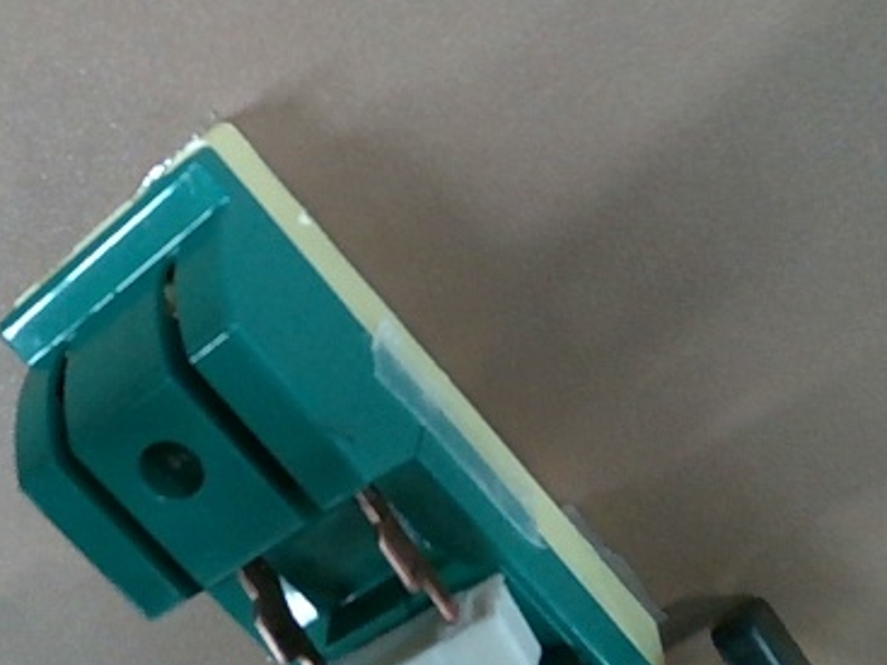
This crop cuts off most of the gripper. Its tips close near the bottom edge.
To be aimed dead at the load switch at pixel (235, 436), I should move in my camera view up.
